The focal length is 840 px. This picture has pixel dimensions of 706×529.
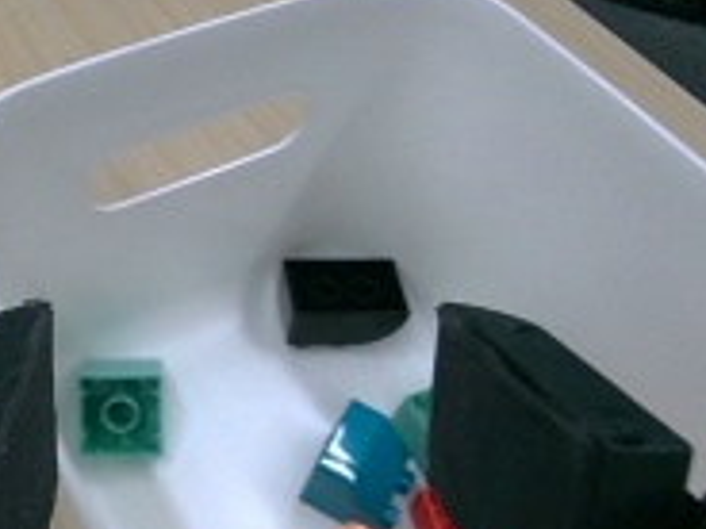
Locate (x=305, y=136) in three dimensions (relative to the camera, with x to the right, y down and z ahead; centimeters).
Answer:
(-1.8, -4.6, 30.5)

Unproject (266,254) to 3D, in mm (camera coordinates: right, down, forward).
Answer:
(-37, -4, 348)

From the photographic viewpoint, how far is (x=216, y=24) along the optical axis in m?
0.243

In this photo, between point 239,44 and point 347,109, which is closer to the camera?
point 239,44

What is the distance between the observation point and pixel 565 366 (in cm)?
8.9

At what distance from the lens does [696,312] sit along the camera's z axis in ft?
0.847

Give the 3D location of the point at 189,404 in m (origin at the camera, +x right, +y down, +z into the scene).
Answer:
(-0.065, 0.055, 0.323)

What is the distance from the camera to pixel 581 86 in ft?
0.859

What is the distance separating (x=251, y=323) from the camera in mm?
351

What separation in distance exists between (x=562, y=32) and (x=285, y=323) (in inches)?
11.37

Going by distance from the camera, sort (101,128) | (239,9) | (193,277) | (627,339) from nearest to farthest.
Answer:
(101,128) < (627,339) < (193,277) < (239,9)

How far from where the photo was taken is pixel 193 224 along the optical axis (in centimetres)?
30.2

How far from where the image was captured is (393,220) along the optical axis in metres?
0.345

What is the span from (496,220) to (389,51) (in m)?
0.069

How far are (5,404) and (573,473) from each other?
0.165 feet

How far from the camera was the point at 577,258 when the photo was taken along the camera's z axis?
28.7cm

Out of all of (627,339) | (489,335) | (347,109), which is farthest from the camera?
(347,109)

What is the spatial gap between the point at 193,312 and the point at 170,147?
0.366ft

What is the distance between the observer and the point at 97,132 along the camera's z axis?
0.791 ft

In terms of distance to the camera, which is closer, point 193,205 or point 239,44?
point 239,44

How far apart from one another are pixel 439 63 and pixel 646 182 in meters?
0.077

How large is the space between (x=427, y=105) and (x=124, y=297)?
0.423 ft

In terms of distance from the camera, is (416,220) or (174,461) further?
(416,220)
